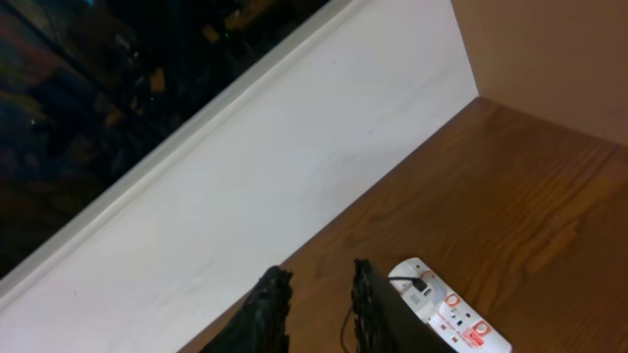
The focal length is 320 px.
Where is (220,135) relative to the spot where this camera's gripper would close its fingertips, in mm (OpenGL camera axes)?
(-157, 103, -457)

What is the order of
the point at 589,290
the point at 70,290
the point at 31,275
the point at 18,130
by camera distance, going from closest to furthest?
the point at 589,290, the point at 31,275, the point at 70,290, the point at 18,130

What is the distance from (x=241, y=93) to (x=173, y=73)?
1238 millimetres

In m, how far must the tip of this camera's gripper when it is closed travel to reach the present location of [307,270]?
0.640

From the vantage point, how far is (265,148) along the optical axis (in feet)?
1.966

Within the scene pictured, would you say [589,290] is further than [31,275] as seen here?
No

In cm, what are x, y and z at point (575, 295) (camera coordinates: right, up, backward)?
(37.8, -17.2, -45.1)

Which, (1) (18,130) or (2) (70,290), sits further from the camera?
(1) (18,130)

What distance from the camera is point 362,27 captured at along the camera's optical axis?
0.571 meters

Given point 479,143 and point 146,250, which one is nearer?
point 146,250

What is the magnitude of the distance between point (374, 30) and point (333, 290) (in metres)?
0.509

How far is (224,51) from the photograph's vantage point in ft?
5.341

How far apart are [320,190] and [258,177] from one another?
0.495 feet

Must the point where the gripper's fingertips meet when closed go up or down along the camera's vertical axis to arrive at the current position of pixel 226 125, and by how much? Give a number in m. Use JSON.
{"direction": "up", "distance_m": 0.121}

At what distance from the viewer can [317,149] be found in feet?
2.134

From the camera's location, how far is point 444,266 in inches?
22.32

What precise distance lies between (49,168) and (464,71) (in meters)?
1.894

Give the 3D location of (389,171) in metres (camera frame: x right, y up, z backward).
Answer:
(0.189, 0.010, -0.771)

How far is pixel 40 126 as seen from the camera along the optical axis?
1.512 metres

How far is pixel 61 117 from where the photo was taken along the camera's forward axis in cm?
152.4

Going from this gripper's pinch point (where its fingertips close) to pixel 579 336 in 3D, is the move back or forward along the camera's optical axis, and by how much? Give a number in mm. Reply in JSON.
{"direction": "forward", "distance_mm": 325}

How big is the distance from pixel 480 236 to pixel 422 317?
0.191 m

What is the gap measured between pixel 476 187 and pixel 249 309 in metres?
0.659

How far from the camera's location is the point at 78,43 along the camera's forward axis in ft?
4.549

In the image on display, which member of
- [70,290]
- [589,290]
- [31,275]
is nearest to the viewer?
[589,290]

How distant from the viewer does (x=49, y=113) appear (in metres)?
1.504

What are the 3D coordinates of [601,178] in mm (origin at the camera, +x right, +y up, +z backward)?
(486, -6, -529)
